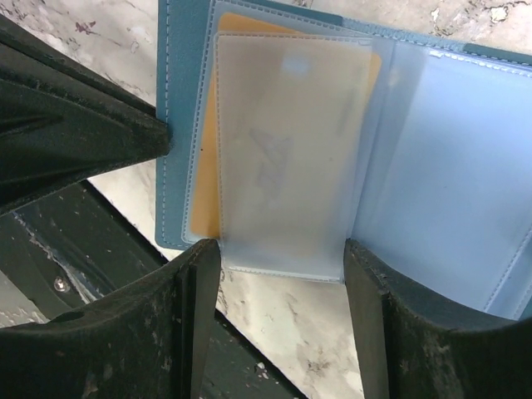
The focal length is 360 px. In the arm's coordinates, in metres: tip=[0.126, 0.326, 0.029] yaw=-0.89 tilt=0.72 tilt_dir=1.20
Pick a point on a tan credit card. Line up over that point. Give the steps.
Tan credit card: pixel (204, 218)
Going straight down, the gripper lands at: (280, 247)
Error right in the picture: about -0.028 m
Error up in the picture: about 0.013 m
Picture right, in the arm's axes = (cos(yaw), sin(yaw)) = (cos(-0.89), sin(-0.89)) = (0.629, -0.777)
Picture up, in the arm's axes = (-sin(yaw), cos(yaw)) = (0.777, 0.629)
Move = error right * picture right + error up * picture up = -0.028 * (0.629, -0.777) + 0.013 * (0.777, 0.629) = (-0.008, 0.030) m
New position = tip + move = (0.126, 0.326) + (-0.008, 0.030) = (0.118, 0.356) m
Length of the move = sqrt((-0.008)^2 + 0.030^2) = 0.031 m
Lined up before moving (within 0.02 m)? 0.031 >= 0.02, so no
